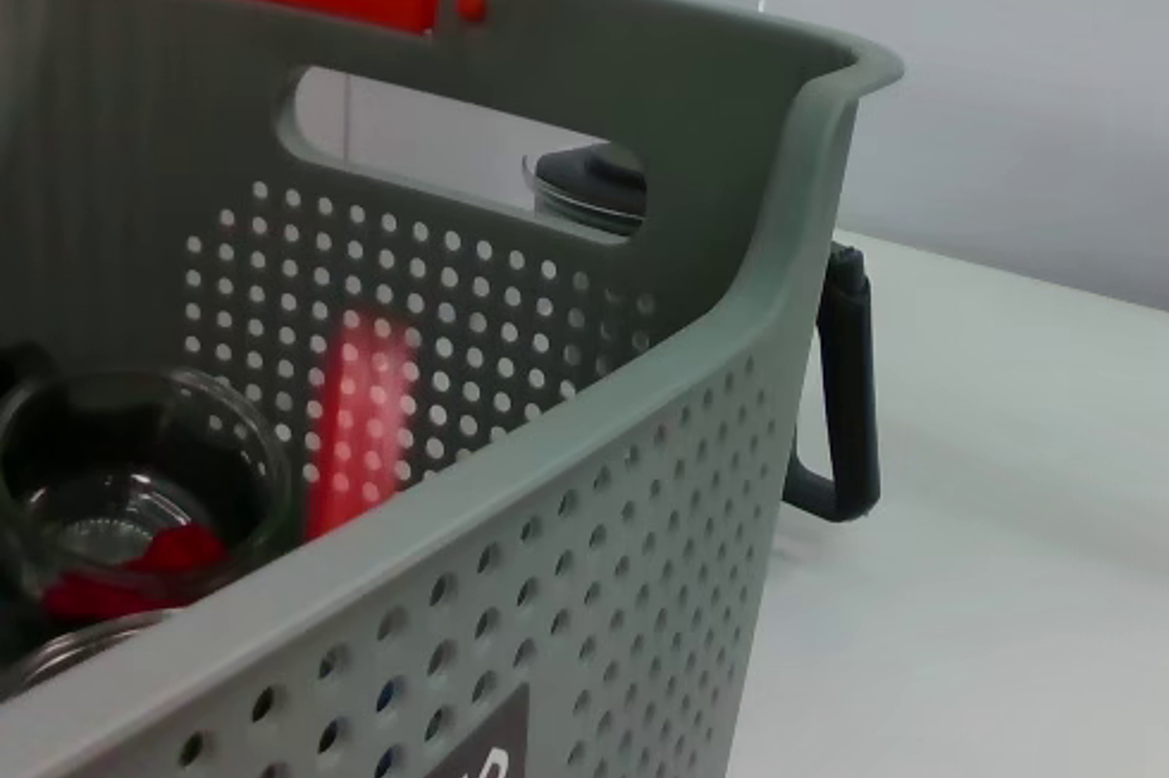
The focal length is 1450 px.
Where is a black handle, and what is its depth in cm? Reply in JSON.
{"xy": [840, 497], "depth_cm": 48.1}
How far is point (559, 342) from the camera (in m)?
0.38
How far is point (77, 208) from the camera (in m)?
0.41
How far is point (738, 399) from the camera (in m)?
0.28
